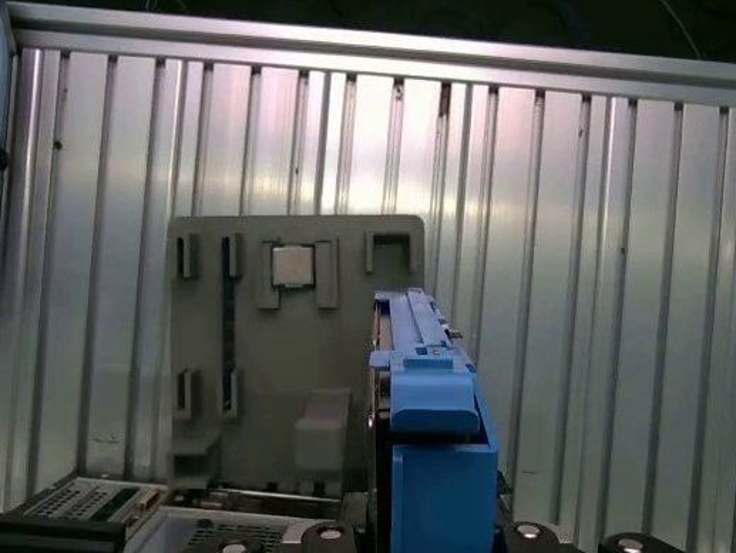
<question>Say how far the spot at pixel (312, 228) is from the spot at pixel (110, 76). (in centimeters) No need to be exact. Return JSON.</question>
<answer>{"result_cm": 22}</answer>
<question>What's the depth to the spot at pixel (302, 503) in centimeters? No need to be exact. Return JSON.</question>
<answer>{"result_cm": 45}</answer>
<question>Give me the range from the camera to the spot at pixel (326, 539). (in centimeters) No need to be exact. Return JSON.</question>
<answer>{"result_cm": 11}</answer>
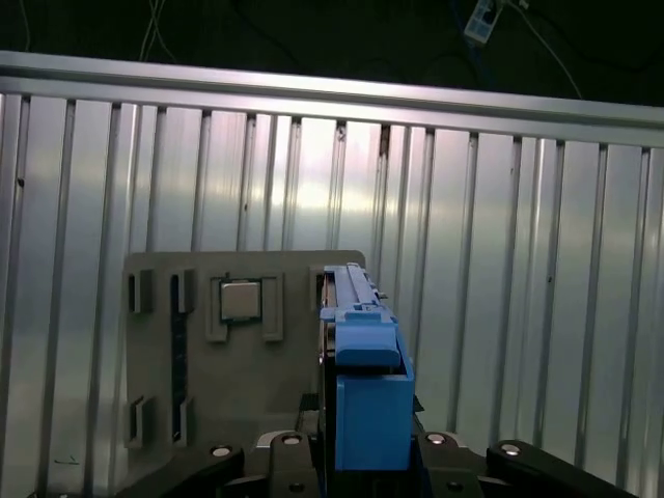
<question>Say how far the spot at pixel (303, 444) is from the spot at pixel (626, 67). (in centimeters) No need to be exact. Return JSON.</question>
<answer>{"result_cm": 155}</answer>
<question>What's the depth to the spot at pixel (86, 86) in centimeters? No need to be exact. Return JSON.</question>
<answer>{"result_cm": 36}</answer>
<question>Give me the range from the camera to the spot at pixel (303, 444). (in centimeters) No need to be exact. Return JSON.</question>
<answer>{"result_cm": 11}</answer>
